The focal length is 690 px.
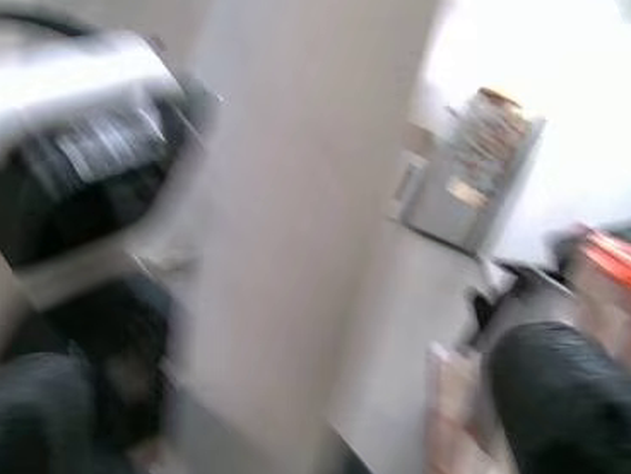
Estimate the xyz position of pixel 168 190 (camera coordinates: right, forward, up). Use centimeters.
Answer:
(-3.1, 14.5, 1.0)

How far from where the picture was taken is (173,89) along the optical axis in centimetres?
14.6

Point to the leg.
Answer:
(283, 231)

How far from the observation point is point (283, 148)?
0.12 m

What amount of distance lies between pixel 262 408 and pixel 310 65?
0.06 meters

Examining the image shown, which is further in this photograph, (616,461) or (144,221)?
(144,221)

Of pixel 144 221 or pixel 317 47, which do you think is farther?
pixel 144 221

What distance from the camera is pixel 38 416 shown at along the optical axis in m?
0.08

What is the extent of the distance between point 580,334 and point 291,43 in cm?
6.0

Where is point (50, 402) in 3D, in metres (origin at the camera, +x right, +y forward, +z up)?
(-0.032, 0.080, -0.020)

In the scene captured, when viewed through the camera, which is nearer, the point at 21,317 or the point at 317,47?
the point at 317,47

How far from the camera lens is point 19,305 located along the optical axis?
6.15 inches

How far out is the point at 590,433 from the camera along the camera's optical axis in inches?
3.04

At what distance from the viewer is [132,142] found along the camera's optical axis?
0.14 meters

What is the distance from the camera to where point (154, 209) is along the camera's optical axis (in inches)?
5.83

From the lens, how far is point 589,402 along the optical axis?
0.261 ft

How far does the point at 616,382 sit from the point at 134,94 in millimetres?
104

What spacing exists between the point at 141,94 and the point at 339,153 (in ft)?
0.18
